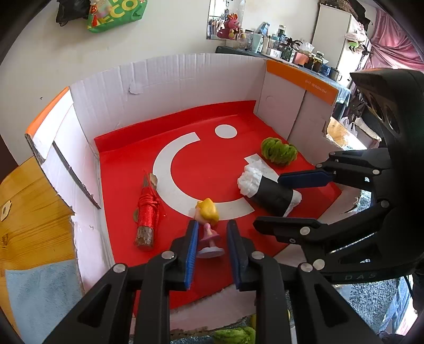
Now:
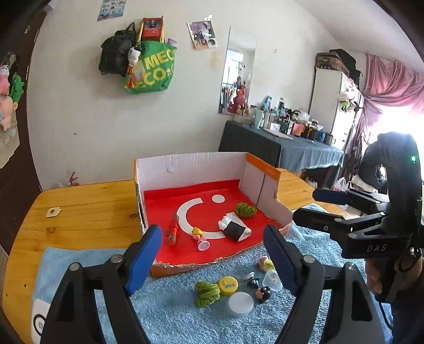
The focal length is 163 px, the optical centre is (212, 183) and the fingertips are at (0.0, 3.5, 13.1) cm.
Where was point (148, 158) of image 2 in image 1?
[91, 77]
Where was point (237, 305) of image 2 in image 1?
out of view
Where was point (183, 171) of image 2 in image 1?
[158, 89]
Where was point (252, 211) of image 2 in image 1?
[294, 153]
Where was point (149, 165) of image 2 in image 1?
[93, 90]
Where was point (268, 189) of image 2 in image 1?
[312, 117]
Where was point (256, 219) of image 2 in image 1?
[298, 168]
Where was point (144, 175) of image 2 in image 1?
[87, 110]
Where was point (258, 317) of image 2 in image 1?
out of view
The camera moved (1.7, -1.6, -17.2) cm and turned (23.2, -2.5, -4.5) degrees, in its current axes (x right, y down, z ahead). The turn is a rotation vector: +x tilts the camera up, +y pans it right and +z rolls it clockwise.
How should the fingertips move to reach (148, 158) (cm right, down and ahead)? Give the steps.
Same point in image 1: (91, 77)
Lens distortion: too large to triangulate
Depth by eye ≈ 32.2 cm
Right of the camera ≈ -13.5 cm
Down from the camera ≈ -5.2 cm
Offset = (right, down, depth) - fingertips = (-13.5, -5.2, 32.2) - (0.0, 3.5, 13.1) = (-13.5, -8.7, 19.1) cm
Is that point where the fingertips would close? no
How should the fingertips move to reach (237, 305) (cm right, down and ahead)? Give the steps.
Same point in image 1: out of view, so can't triangulate
Depth by eye ≈ 17.6 cm
Right of the camera ≈ 3.5 cm
Down from the camera ≈ 16.7 cm
Offset = (right, down, depth) - fingertips = (3.5, 16.7, 17.6) - (0.0, 3.5, 13.1) = (3.5, 13.2, 4.5) cm
Is that point where the fingertips would close? no
